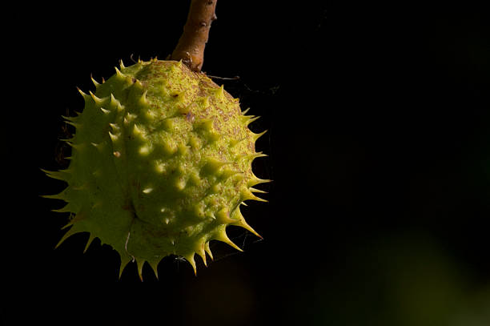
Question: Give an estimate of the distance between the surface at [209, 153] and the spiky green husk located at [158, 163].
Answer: 1.3 cm

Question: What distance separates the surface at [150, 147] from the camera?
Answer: 21.4 cm

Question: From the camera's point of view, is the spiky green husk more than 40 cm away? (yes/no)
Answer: no

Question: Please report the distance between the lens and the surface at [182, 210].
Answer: 21.5 cm

